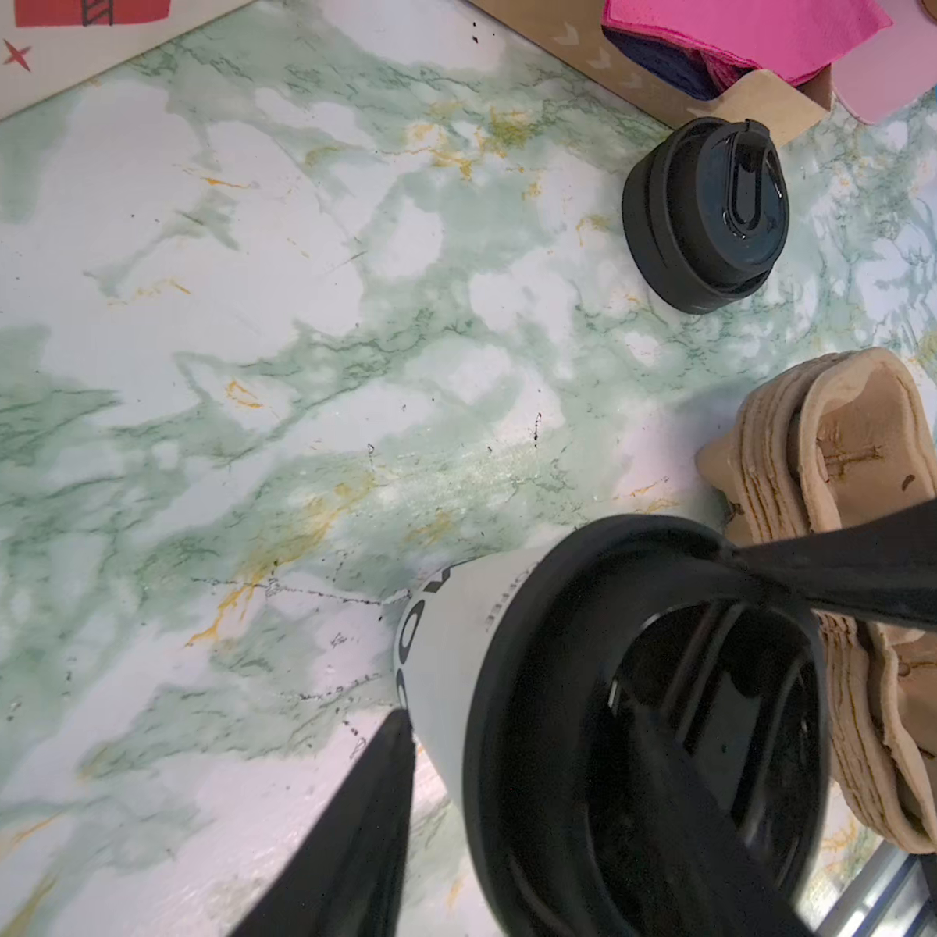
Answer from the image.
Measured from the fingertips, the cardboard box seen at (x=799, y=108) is 13.0 inches away.
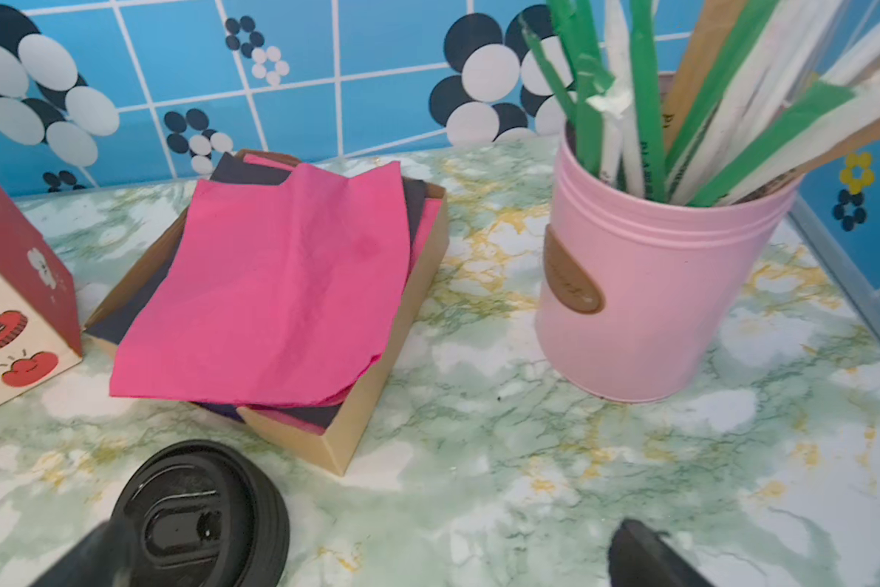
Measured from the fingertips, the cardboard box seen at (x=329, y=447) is 7.9 inches away.
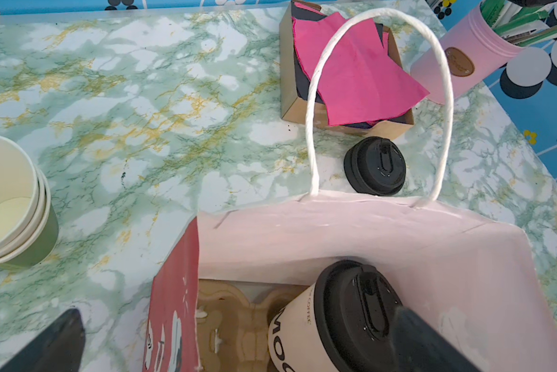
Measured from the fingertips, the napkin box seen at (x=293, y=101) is 15.9 inches away.
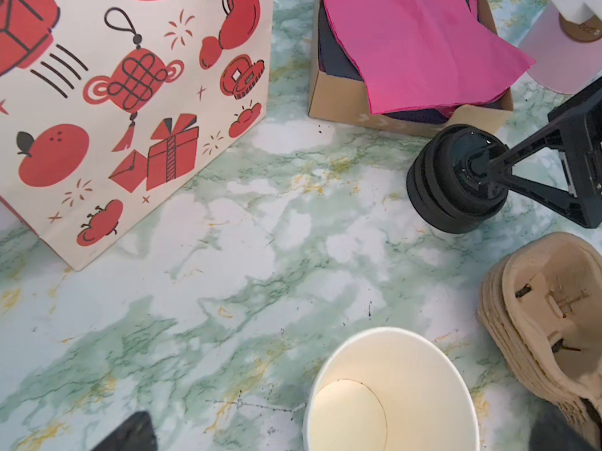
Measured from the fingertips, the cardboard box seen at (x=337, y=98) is 12.6 inches away.
